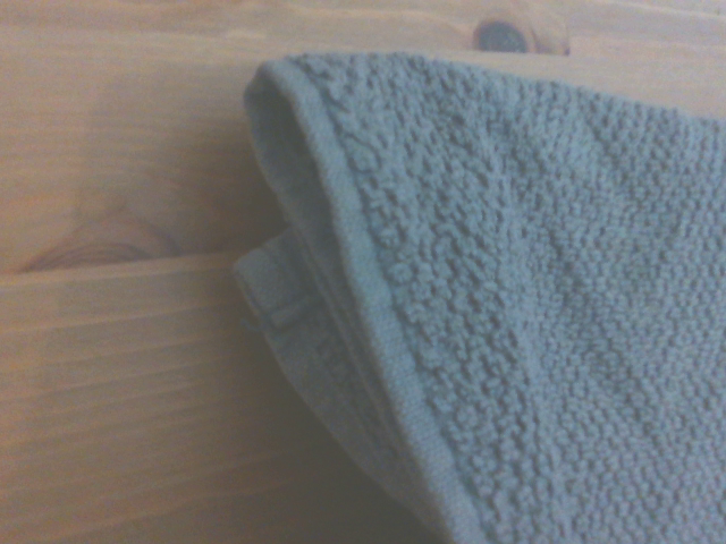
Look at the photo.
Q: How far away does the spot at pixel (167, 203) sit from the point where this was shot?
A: 5.6 in
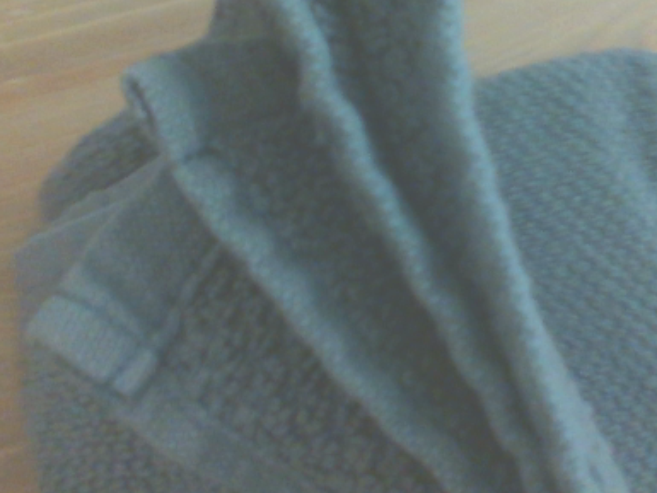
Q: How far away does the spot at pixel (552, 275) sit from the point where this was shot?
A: 11.0 in
